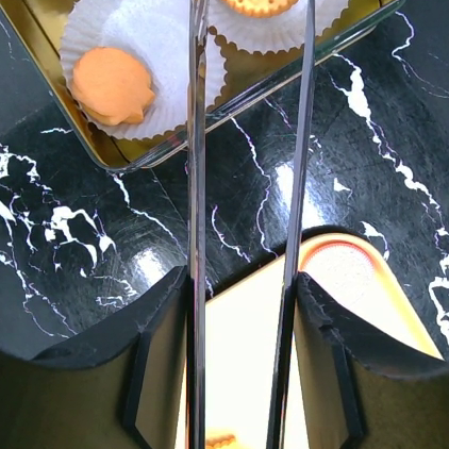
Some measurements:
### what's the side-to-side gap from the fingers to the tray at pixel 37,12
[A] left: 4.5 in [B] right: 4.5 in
[A] left: 4.5 in

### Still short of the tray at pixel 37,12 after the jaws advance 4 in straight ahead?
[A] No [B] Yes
[B] Yes

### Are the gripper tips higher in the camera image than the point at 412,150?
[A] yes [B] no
[B] no

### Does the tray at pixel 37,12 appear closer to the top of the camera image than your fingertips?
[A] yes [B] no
[A] yes

